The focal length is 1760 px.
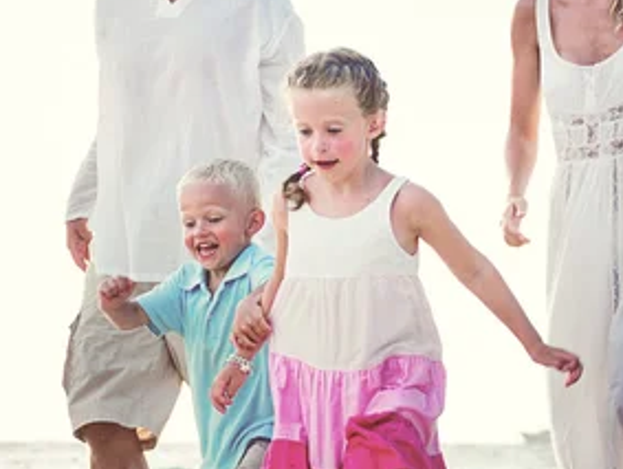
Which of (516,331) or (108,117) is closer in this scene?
(516,331)

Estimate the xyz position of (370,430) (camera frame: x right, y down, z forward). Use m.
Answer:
(0.15, 0.48, 4.30)

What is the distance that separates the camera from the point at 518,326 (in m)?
4.33

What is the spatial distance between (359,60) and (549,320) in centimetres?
130

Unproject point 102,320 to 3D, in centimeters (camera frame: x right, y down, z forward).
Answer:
(-67, 28, 561)

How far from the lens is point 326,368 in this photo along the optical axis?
4.46 metres

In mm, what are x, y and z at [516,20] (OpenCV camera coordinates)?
(640, -669, 5597)

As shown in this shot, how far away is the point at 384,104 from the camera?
456cm

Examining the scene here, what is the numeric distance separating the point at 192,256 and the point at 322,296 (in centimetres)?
76

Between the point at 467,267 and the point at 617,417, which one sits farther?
the point at 617,417

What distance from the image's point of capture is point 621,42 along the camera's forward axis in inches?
209

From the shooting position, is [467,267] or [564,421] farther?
[564,421]

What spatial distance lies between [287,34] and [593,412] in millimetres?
1498

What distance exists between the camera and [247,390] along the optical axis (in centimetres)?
515

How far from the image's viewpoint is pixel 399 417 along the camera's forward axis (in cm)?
431

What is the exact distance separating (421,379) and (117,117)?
1.70m

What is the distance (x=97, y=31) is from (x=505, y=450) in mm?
23671

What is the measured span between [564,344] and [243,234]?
41.3 inches

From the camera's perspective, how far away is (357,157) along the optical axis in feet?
14.8

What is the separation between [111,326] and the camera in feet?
18.3

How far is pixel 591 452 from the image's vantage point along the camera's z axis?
5304 mm
